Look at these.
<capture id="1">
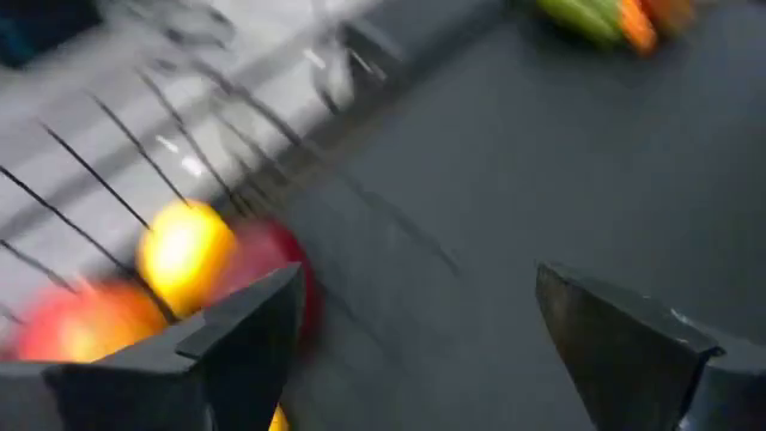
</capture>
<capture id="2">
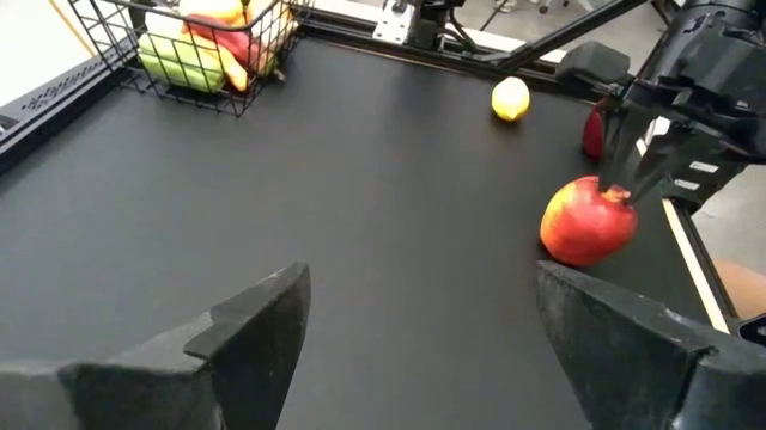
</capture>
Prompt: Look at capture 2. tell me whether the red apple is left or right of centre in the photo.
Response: Right.

